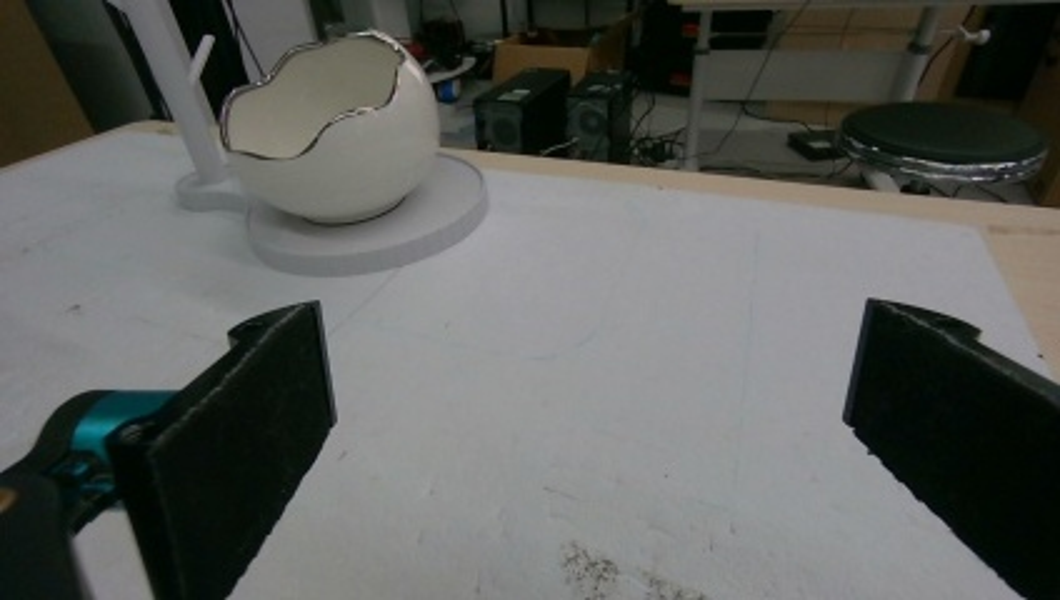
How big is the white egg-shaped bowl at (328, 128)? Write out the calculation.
Physical span ≈ 12.2 cm
Edge pixels: (229, 156), (436, 108)
Span in the image = √((436 − 229)² + (156 − 108)²) = 212 px
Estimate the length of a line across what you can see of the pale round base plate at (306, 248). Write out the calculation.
Physical span ≈ 15.3 cm
Edge pixels: (255, 250), (486, 195)
Span in the image = √((486 − 255)² + (250 − 195)²) = 237 px
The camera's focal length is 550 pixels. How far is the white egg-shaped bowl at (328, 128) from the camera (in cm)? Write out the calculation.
Depth = focal length × physical span ÷ span in the image = 550 × 12.2 ÷ 212 = 31.7 cm
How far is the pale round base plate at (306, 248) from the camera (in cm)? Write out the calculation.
Depth = focal length × physical span ÷ span in the image = 550 × 15.3 ÷ 237 = 35.5 cm
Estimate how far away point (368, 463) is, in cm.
21.6
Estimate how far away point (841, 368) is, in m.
0.24
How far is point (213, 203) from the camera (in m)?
0.41
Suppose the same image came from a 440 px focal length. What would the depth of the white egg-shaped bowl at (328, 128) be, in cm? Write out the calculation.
Depth = focal length × physical span ÷ span in the image = 440 × 12.2 ÷ 212 = 25.3 cm
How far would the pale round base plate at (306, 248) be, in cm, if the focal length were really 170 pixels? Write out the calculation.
Depth = focal length × physical span ÷ span in the image = 170 × 15.3 ÷ 237 = 11.0 cm
